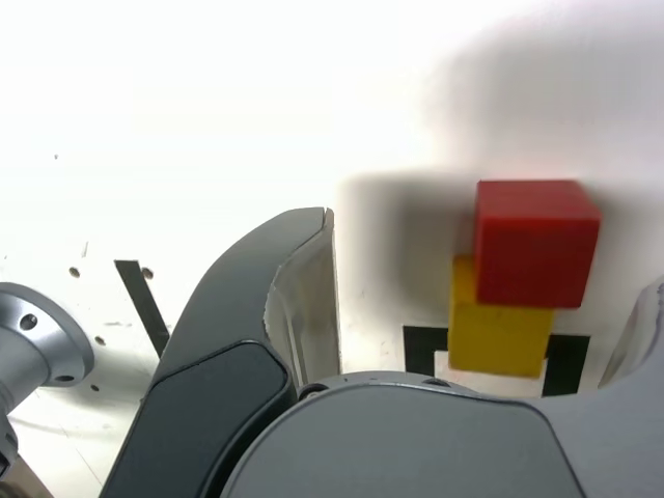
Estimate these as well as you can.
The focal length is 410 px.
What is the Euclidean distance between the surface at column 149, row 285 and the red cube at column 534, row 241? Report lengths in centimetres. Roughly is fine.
24 centimetres.
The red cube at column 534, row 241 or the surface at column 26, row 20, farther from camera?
The surface at column 26, row 20.
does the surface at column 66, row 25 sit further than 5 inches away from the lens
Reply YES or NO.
YES.
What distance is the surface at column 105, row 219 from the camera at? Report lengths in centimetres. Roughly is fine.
26 centimetres.
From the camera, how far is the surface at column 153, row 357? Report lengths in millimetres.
316 millimetres.
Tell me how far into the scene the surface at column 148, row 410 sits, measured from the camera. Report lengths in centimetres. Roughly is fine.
7 centimetres.
